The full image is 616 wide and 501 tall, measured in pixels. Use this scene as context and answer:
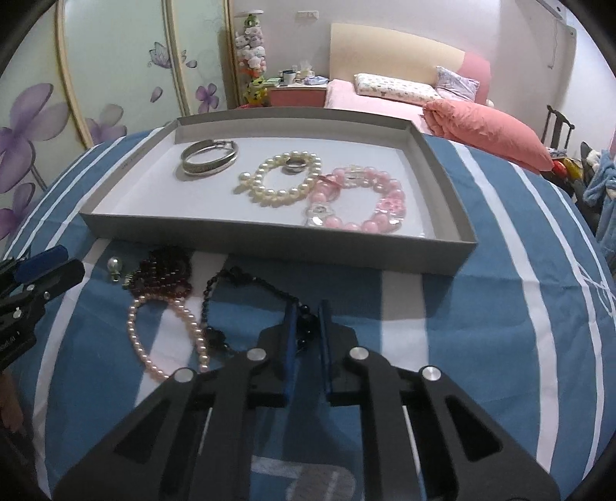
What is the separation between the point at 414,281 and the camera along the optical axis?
14.2cm

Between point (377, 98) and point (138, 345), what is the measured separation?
1744mm

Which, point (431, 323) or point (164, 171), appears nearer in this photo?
point (431, 323)

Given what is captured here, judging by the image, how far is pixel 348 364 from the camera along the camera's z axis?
0.07 metres

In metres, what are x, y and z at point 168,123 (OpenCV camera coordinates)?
(-0.858, -0.793, 1.122)

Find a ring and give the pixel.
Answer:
(295,165)

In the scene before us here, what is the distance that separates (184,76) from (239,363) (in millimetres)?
1734

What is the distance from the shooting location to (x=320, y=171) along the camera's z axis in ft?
0.67

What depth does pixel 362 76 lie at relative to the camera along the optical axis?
1.44 m

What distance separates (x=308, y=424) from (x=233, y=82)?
7.834 ft

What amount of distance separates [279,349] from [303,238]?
0.211 feet

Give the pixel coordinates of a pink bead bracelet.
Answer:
[362,200]

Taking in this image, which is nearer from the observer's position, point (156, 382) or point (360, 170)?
point (156, 382)

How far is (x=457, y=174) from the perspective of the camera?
230 millimetres

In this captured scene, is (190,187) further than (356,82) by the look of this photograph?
No

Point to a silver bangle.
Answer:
(210,156)

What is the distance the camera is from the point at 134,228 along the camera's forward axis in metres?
0.14

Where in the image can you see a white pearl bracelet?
(277,181)

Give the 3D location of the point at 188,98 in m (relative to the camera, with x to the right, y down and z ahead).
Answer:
(-0.786, -1.010, 1.182)

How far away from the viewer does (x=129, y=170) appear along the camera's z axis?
207 millimetres

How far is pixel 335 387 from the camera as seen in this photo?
0.217 feet
